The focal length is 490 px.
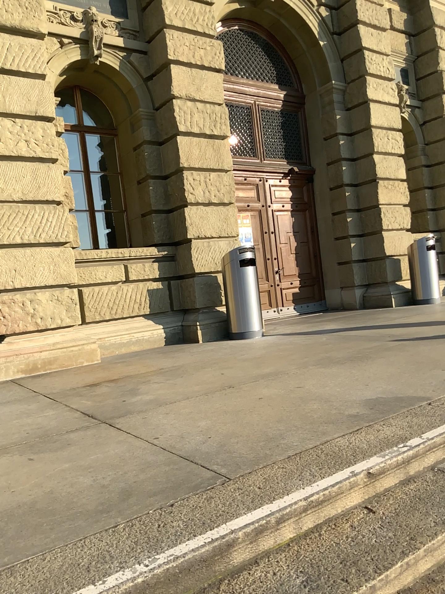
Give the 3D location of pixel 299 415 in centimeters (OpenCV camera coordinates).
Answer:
(43, 69, 272)

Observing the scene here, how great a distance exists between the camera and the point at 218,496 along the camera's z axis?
1.81m

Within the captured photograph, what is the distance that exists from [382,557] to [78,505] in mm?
1088

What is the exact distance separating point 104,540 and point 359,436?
4.05 ft

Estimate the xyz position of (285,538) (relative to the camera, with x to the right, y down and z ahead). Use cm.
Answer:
(22, 86, 171)

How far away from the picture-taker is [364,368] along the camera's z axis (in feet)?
12.6

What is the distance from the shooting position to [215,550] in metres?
1.55

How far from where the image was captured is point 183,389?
367 centimetres

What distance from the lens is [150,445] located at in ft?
8.11

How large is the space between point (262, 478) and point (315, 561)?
1.28ft

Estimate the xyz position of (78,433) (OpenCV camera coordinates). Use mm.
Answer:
(-805, 808, 2777)

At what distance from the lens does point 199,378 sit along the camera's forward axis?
4.08 meters

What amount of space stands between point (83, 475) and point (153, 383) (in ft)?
6.27

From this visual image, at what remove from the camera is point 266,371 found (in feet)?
13.5

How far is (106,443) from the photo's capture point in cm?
257

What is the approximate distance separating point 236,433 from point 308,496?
0.75 meters

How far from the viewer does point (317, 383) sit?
3.48 metres
